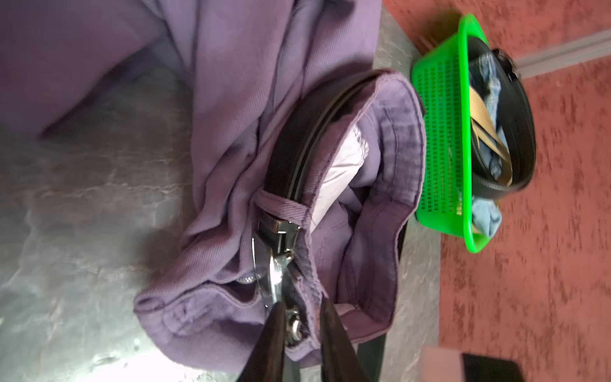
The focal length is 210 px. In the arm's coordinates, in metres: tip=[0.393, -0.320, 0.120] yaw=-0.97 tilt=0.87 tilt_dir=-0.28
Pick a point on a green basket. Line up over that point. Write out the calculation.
Green basket: at (440, 73)
Going straight down, the gripper lands at: (237, 272)
Offset right in the picture: about 0.358 m
Offset up in the picture: about 0.248 m
Picture right, in the arm's axes = (cos(yaw), sin(yaw)) = (cos(-0.97), sin(-0.97)) = (0.565, -0.825)
Picture up, in the arm's axes = (-sin(yaw), cos(yaw)) = (0.825, 0.565)
Move = offset right * picture right + offset up * picture up = 0.358 * (0.565, -0.825) + 0.248 * (0.825, 0.565) = (0.407, -0.155) m
Goal = tip + move = (0.393, -0.320) + (0.407, -0.155) = (0.800, -0.475) m
Distance to move = sqrt(0.407^2 + (-0.155)^2) = 0.436 m
Lined up to begin with (within 0.02 m)? 0.436 >= 0.02, so no
